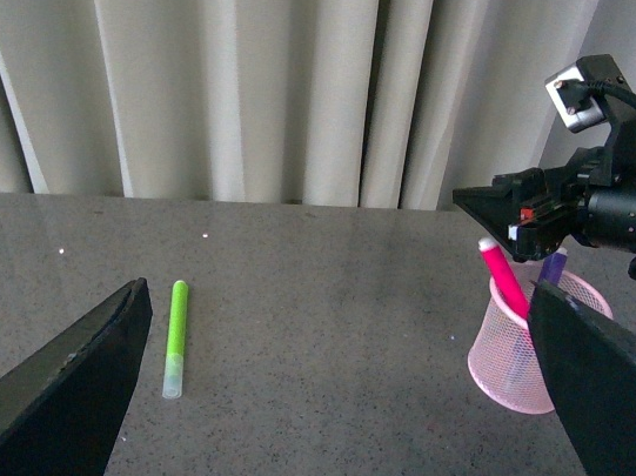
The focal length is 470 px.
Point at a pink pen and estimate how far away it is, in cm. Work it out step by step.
Location: (502, 275)
Endpoints: (483, 237), (525, 318)
Apparent size = sqrt((525 - 483)^2 + (318 - 237)^2) = 91 px
True size: about 7.1 cm
Distance = focal length * true size / apparent size = 470 * 7.1 / 91 = 36.7 cm
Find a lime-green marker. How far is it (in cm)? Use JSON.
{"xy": [176, 334], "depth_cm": 43.3}
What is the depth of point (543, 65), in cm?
56.2
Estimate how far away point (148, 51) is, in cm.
55.7
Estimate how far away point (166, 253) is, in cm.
55.7
